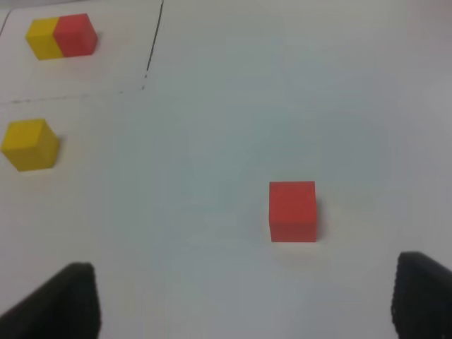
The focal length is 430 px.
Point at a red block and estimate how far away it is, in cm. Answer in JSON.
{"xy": [292, 215], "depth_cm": 36.5}
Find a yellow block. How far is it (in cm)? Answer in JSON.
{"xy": [30, 145], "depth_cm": 45.2}
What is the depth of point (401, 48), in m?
0.536
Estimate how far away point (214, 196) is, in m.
0.429
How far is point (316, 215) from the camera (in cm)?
36.4
